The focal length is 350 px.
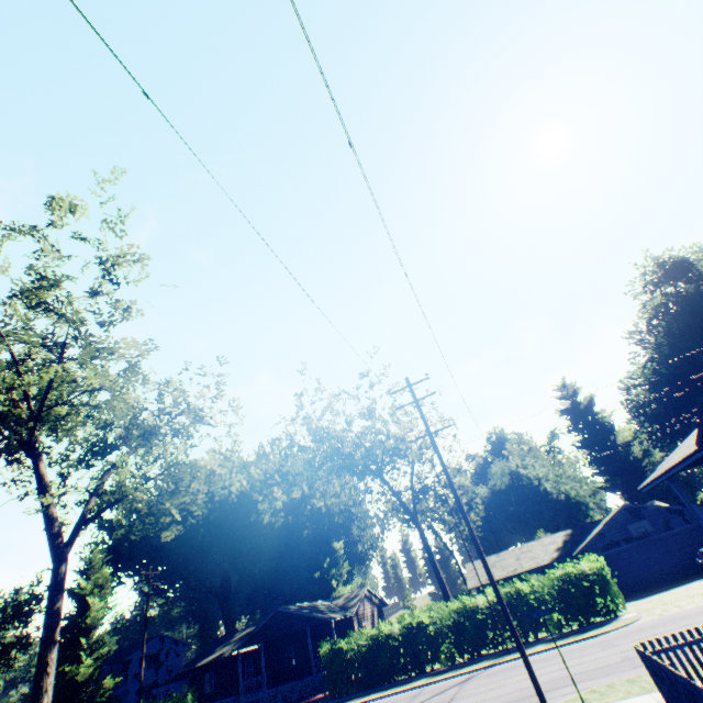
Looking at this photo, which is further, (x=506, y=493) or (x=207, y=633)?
(x=207, y=633)

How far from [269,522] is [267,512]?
4778 mm

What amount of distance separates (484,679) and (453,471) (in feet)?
86.8

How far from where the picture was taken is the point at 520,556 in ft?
122

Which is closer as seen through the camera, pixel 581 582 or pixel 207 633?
pixel 581 582

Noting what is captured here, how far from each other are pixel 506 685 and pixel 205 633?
263 ft

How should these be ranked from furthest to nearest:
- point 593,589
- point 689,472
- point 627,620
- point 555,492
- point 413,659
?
point 689,472
point 555,492
point 413,659
point 593,589
point 627,620

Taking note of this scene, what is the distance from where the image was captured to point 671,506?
29.1 m

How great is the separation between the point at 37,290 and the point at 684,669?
76.1 feet

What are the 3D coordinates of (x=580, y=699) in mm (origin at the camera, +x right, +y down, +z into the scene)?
(6719, 10200, 10312)

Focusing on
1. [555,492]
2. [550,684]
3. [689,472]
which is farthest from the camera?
[689,472]

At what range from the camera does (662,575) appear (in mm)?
27719

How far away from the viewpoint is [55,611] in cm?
1252

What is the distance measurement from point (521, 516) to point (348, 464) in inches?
1495

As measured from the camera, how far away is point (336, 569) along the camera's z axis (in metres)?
58.8

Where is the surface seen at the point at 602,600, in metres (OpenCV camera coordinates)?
(15.79, 15.65, 22.11)

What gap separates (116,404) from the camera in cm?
1383

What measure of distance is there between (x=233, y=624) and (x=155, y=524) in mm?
58548

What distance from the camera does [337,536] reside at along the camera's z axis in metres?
66.8

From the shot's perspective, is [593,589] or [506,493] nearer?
[593,589]

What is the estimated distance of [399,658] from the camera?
23.7 meters

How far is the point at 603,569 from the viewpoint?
2192 centimetres

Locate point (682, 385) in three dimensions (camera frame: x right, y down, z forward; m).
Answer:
(38.22, 3.87, 40.56)
